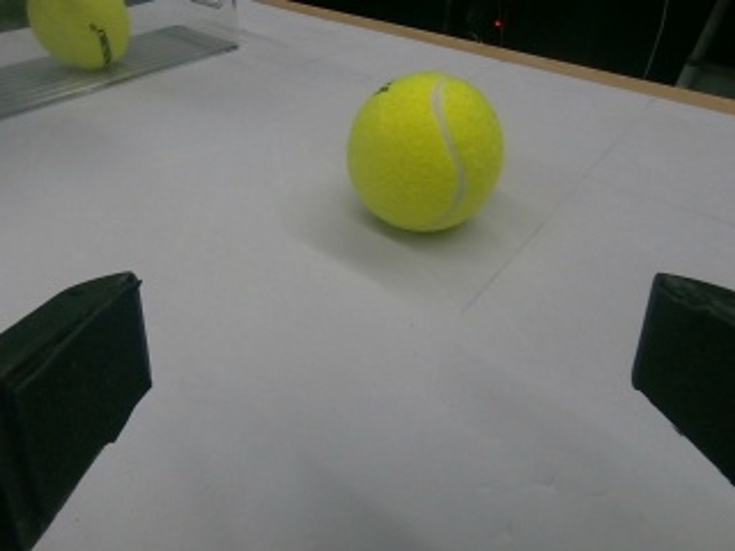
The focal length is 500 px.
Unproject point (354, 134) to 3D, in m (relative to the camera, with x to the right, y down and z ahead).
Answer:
(-0.005, -0.057, 0.203)

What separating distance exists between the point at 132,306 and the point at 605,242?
20.8 centimetres

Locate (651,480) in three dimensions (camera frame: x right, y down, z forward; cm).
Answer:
(8.0, 5.8, 14.3)

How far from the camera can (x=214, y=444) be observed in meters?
0.14

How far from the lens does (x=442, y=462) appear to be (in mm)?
143

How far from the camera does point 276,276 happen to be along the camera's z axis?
20.2 centimetres

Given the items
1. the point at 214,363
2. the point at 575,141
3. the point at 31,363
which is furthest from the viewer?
the point at 575,141

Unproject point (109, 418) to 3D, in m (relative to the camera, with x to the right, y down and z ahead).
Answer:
(-0.039, 0.022, 0.074)

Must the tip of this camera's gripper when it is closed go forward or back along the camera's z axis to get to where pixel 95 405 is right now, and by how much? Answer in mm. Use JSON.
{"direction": "back", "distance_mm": 42}

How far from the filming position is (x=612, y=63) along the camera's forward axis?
1.44 metres

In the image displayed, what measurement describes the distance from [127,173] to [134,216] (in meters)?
0.04

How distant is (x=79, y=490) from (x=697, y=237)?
10.36 inches

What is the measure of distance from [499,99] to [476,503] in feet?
0.96

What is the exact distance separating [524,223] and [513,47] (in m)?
1.67

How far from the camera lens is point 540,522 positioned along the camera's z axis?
13.2 centimetres

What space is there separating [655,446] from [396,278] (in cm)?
10.4

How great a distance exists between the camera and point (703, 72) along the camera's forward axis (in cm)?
132.5

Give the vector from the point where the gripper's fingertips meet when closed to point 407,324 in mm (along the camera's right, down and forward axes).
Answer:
(10, 10, 72)

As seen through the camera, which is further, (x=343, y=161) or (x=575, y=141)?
(x=575, y=141)

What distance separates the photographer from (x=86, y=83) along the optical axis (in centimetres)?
34.8

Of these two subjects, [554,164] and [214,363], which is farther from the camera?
[554,164]

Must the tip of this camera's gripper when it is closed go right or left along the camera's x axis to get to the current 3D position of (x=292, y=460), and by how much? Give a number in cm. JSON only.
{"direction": "left", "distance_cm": 2.6}

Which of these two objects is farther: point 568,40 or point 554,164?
point 568,40

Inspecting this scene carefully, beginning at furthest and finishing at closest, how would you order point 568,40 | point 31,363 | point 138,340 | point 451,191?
point 568,40 → point 451,191 → point 138,340 → point 31,363

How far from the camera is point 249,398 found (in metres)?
0.16

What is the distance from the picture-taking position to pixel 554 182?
0.27m

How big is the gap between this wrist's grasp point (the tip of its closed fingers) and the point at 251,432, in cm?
6.5
